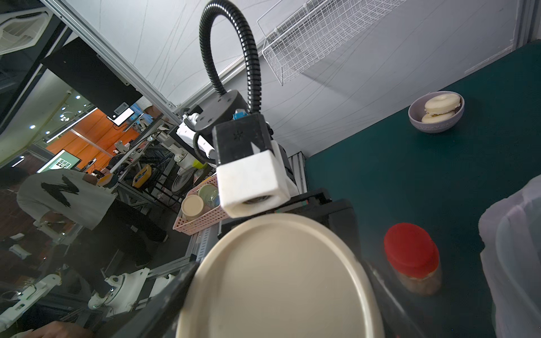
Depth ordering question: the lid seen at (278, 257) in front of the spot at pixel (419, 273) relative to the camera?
Yes.

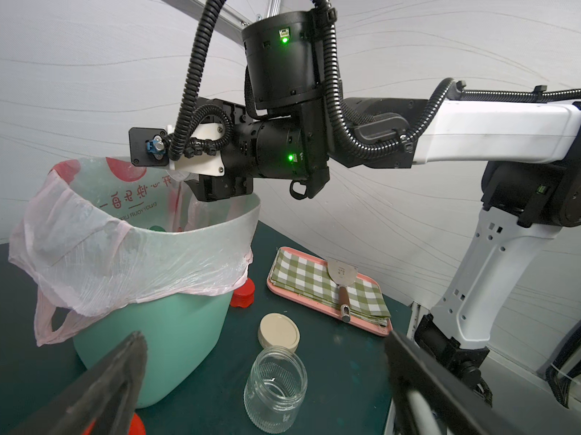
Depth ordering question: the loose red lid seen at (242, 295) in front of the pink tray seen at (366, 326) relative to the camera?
Yes.

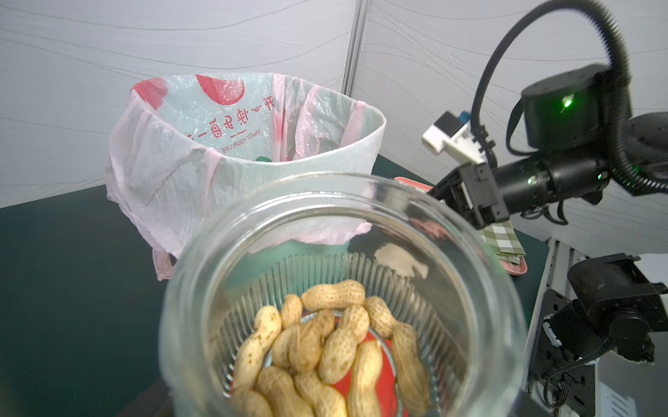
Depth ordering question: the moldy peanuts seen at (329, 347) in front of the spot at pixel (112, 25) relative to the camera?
Yes.

